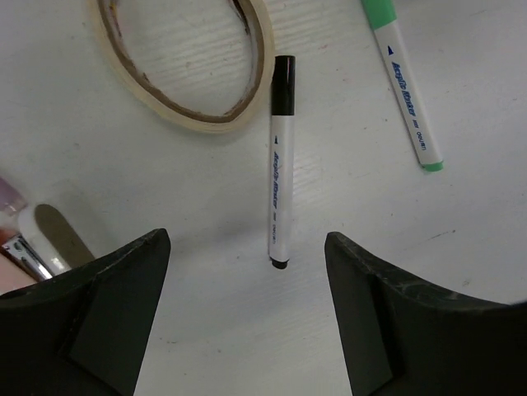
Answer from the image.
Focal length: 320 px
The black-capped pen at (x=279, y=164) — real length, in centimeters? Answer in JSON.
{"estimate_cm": 12.4}

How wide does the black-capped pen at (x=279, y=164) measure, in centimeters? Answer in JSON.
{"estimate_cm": 1.3}

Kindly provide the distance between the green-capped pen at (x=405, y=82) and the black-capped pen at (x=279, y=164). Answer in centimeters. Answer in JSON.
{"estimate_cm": 8.5}

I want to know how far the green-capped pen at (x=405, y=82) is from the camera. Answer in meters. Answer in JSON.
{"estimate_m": 0.181}

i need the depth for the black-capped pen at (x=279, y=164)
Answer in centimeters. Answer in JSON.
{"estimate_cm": 18.3}

